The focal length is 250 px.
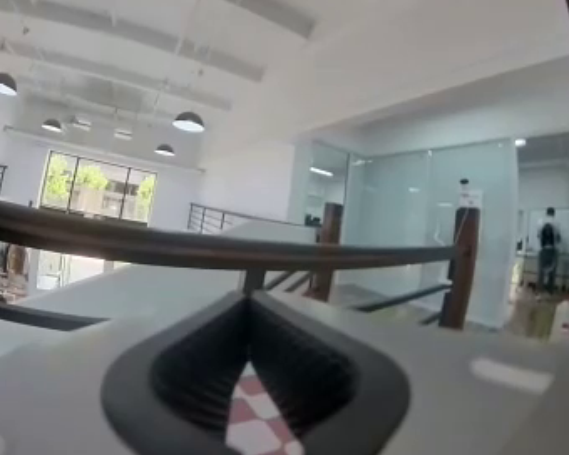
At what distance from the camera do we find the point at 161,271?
169.3 centimetres

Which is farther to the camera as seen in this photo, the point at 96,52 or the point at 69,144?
the point at 69,144

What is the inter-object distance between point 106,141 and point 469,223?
21.241ft

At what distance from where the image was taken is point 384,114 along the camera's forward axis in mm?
2389

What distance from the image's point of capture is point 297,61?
3.232 m

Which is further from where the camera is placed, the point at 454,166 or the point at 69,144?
the point at 69,144

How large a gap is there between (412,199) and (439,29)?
253.4cm

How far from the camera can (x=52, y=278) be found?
483.6cm

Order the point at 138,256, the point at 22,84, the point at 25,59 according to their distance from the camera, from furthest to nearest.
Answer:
the point at 22,84
the point at 25,59
the point at 138,256

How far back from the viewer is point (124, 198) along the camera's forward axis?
5172mm

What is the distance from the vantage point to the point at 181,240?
51.3 centimetres

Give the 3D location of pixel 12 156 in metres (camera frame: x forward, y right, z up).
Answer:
(3.723, -6.369, 1.313)

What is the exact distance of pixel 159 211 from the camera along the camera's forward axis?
5610mm

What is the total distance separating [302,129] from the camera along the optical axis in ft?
10.418

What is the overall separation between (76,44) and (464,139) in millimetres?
6434

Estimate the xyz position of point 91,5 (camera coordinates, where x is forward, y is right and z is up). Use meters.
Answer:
(2.007, -2.696, 3.065)

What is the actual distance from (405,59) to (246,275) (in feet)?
8.120

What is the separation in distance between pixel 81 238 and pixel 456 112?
407.2 cm

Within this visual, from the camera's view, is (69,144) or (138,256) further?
(69,144)

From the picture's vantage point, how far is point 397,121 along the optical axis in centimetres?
356.1

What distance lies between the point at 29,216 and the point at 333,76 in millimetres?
3172

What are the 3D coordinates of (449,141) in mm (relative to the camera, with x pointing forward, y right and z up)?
(3201, 2367, 1090)

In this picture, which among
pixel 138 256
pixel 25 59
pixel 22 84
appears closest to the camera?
pixel 138 256
